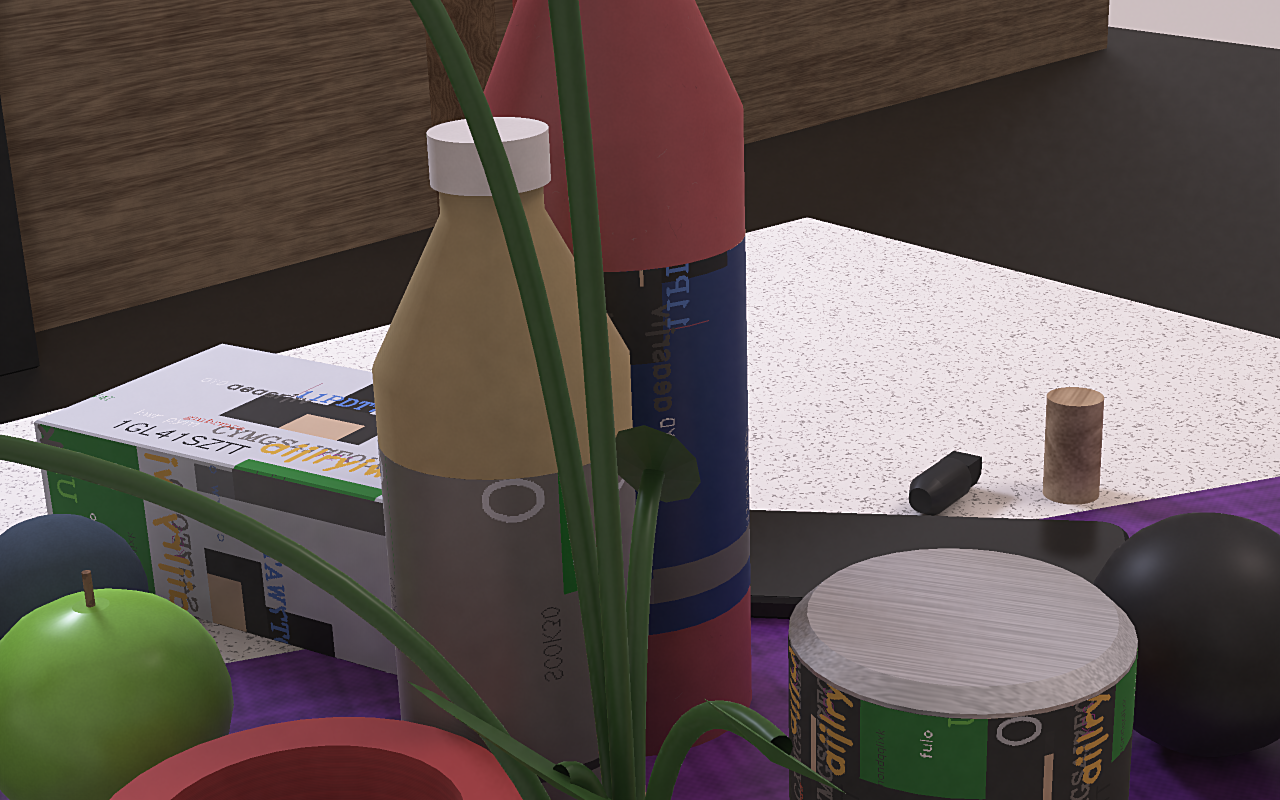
- camera-to-bottle at pixel (x=489, y=460) distance: 474 mm
- closer one (the ball at pixel (x=1202, y=631), the cylinder at pixel (x=1073, y=445)): the ball
- estimated depth of the plug at pixel (x=944, y=482): 733 mm
- camera-to-spot at pixel (x=750, y=255) distance: 1082 mm
- farther object (the spot at pixel (x=524, y=563) | the spot at pixel (x=117, y=44)): the spot at pixel (x=117, y=44)
- range the cylinder at pixel (x=1073, y=445) to the ball at pixel (x=1202, y=631): 209 mm
- the spot at pixel (x=804, y=745)/the spot at pixel (x=105, y=770) closer to camera: the spot at pixel (x=804, y=745)
- camera range to the spot at pixel (x=783, y=41): 4568 mm
